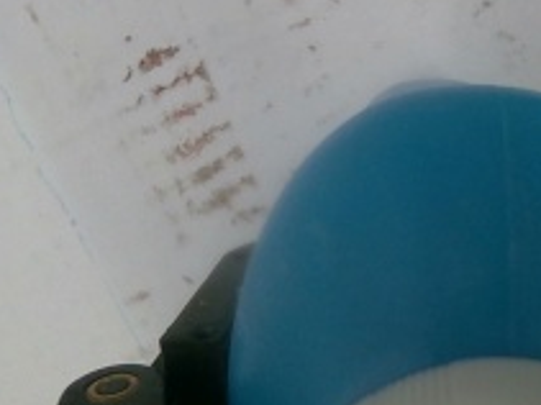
### Kindly provide the distance between the spot at 488,283 and pixel 424,288.
roughly 8 millimetres

### Checking: how far is pixel 501,216 from my camera right now?
Depth: 68 millimetres.

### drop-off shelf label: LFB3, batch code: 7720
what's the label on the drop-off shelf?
the drop-off shelf label is LFB3.

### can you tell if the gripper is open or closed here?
can't tell from this view

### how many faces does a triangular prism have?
a triangular prism has five faces.

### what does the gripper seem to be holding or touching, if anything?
maybe something smooth and blue

### What's the depth to pixel 367,265?
Depth: 70 millimetres.

### depth of the spot at 488,283
That's 65 millimetres.

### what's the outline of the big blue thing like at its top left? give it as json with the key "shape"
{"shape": "curved"}

